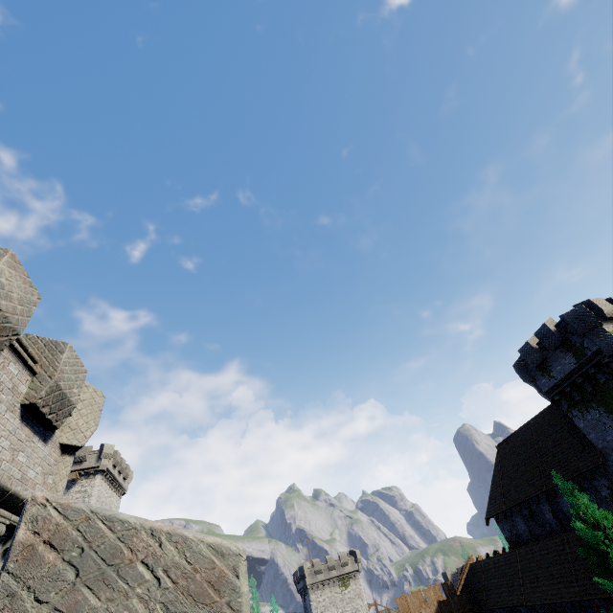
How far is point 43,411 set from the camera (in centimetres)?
738

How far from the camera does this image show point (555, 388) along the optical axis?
941 inches

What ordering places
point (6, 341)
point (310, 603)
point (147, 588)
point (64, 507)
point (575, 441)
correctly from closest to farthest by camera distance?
point (147, 588) → point (64, 507) → point (6, 341) → point (575, 441) → point (310, 603)

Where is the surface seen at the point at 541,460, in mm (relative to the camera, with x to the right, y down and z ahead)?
(20474, 13385, 26688)

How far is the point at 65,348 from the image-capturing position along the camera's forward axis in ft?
26.9

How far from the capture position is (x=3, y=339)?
6059mm

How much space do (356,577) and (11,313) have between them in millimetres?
71599

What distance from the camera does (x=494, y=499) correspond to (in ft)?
102

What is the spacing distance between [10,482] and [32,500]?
718 centimetres

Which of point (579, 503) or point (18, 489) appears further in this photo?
point (579, 503)

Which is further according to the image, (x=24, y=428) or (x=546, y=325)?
(x=546, y=325)

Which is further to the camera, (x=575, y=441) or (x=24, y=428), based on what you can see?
(x=575, y=441)

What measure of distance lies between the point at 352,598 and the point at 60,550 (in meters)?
72.8

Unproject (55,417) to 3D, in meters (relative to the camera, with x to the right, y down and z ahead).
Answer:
(-6.37, 2.80, 7.77)

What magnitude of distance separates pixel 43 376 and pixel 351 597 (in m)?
69.2

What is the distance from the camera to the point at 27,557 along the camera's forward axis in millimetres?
1619

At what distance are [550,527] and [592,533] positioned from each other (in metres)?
12.4

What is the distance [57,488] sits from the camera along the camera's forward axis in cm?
803

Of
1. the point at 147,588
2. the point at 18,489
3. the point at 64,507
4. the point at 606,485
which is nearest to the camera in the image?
the point at 147,588

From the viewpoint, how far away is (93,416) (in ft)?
31.1

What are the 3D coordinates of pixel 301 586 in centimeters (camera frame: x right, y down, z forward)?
(-97, 5182, 5669)

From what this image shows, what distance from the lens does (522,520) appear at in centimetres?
2781

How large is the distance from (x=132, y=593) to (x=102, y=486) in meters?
51.1
